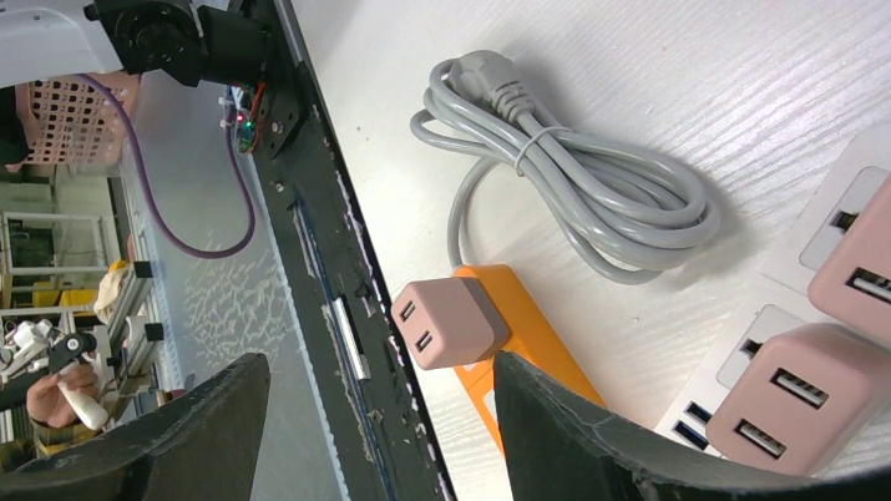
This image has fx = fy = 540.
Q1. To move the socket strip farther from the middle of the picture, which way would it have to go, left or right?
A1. right

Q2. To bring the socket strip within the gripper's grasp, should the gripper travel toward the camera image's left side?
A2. no

